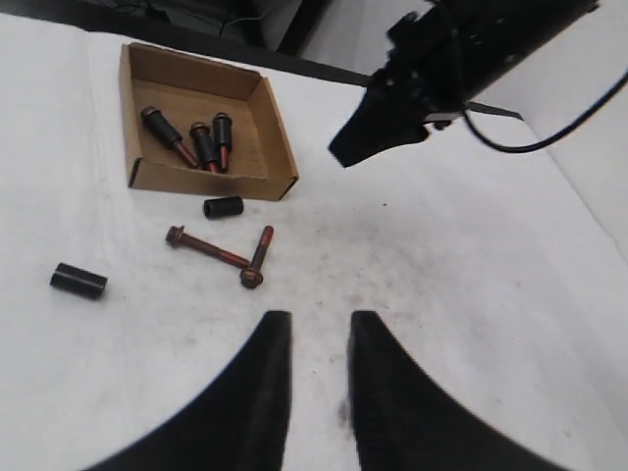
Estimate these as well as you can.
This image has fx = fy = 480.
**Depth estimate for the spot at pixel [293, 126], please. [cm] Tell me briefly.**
Looks like 58.3 centimetres.

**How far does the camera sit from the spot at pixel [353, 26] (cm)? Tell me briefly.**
Close to 146.9 centimetres.

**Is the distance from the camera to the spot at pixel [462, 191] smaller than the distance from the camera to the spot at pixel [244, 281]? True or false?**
false

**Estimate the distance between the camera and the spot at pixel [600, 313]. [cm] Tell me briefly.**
It's about 65.5 centimetres away.

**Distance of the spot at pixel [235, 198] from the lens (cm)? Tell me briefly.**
That's 44.8 centimetres.

